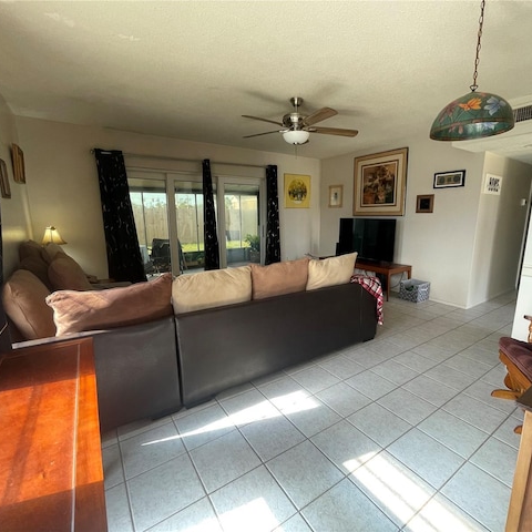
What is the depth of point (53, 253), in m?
2.875
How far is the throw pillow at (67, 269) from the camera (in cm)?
224.0
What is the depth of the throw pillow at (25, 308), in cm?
156.0
